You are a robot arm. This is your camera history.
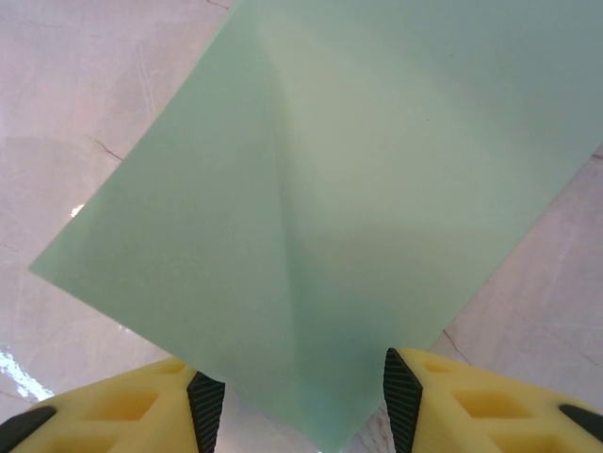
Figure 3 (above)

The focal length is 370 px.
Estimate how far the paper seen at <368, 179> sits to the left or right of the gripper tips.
right 0.017 meters
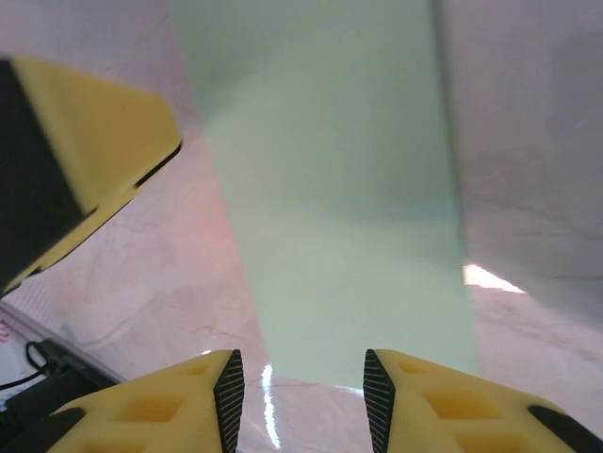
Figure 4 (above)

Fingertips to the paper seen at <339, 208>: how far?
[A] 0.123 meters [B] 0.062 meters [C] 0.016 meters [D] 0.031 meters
B
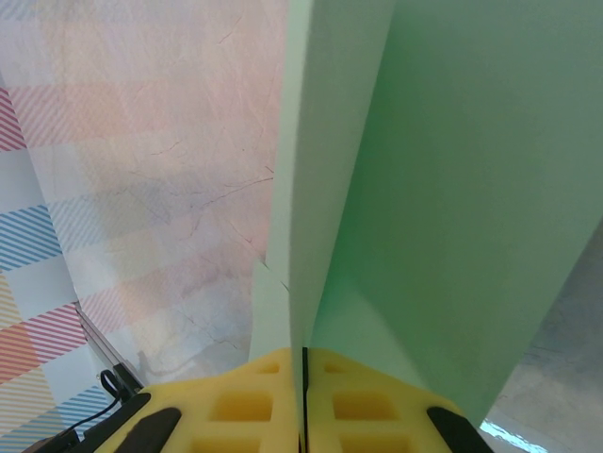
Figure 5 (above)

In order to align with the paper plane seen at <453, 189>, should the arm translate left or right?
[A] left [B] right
B
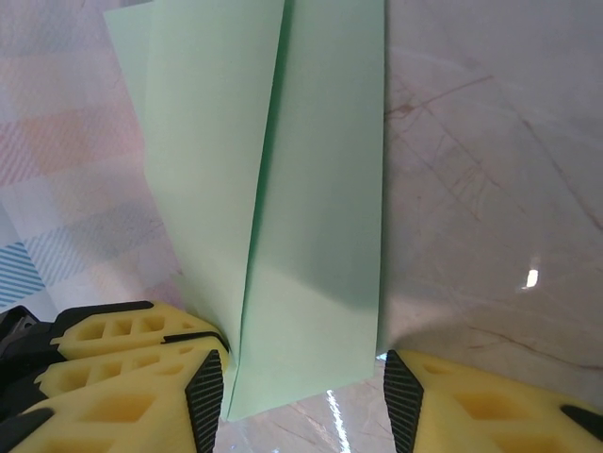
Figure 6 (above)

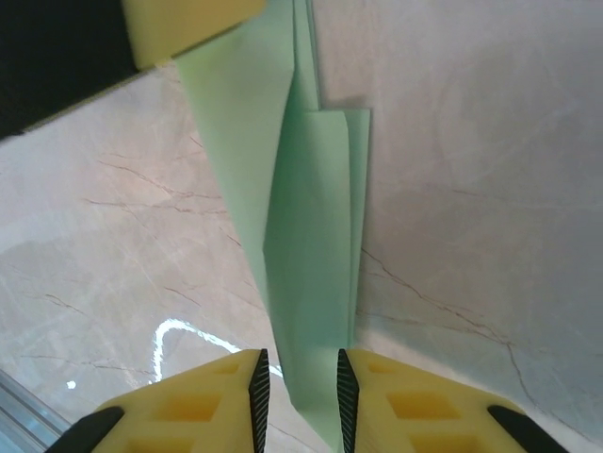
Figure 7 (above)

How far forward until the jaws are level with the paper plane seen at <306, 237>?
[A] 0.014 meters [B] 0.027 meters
B
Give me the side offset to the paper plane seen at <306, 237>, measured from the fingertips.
right 0.001 meters
